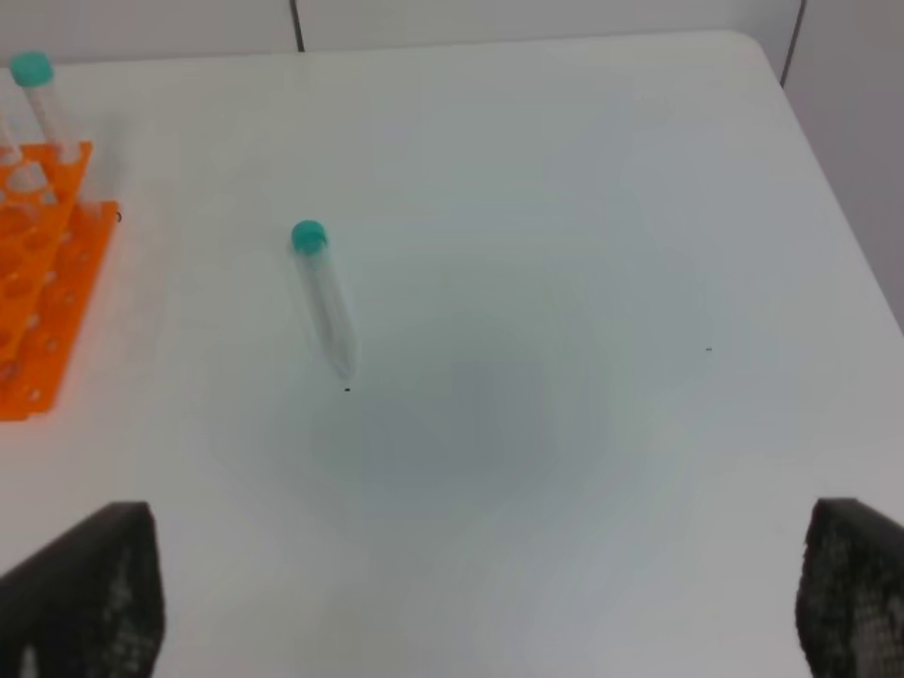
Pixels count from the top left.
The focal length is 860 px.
Q: Sideways move to line up with the tube at (322, 297), please.
A: Left 6.9 cm
Q: Along the approach direction, how far is the tube at (322, 297) past the fingertips?
A: 38.4 cm
